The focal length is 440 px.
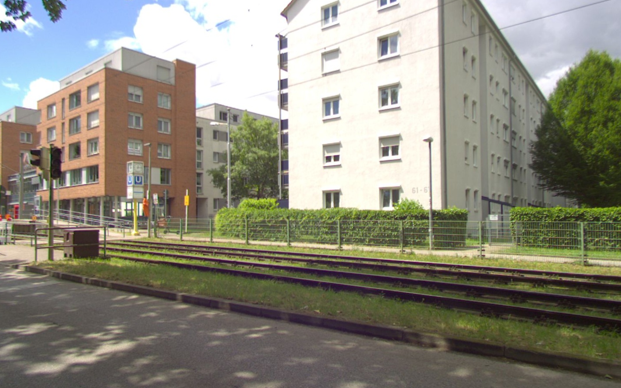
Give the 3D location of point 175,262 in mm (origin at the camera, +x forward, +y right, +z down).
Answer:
(13176, -4170, 2044)

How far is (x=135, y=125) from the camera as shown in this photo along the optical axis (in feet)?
150

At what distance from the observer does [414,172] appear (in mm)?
23290

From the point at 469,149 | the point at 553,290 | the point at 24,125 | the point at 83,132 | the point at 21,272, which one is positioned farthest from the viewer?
the point at 24,125

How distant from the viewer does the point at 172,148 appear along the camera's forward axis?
1921 inches

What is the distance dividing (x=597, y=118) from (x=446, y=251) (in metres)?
24.7

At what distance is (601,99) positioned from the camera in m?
32.3

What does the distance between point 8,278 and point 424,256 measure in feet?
35.9

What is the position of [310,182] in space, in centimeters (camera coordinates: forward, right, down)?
(2700, -1, -66)

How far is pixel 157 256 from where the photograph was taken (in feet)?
48.3

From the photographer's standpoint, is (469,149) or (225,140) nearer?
(469,149)

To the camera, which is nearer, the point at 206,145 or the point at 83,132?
the point at 83,132

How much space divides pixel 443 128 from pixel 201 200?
123ft

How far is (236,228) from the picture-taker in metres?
22.4

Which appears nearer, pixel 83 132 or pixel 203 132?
pixel 83 132

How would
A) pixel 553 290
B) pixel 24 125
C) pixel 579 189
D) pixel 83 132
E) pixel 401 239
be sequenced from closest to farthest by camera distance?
pixel 553 290 → pixel 401 239 → pixel 579 189 → pixel 83 132 → pixel 24 125

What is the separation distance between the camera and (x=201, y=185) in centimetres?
5333

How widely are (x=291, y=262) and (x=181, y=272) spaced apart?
3.71m

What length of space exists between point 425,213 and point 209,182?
41624 mm

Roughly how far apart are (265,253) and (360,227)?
421 centimetres

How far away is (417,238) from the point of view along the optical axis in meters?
14.1

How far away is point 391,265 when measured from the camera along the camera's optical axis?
1129 centimetres

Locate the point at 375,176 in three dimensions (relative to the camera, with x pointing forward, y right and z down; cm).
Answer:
(2449, 360, -95)
